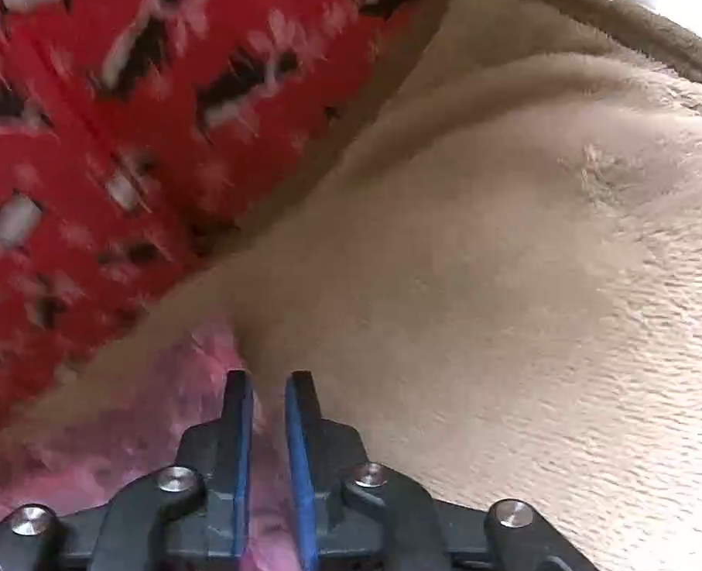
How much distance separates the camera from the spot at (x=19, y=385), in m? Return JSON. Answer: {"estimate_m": 0.296}
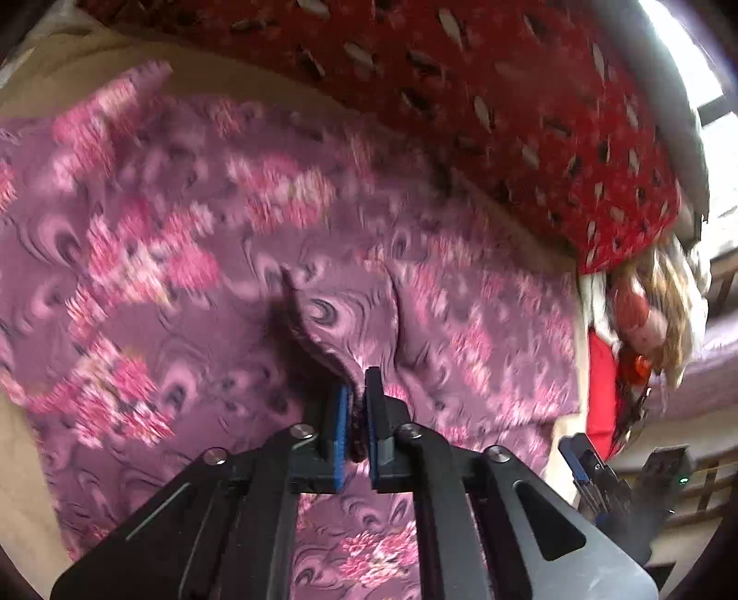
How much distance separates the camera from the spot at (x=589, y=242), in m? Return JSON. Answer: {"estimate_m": 0.354}
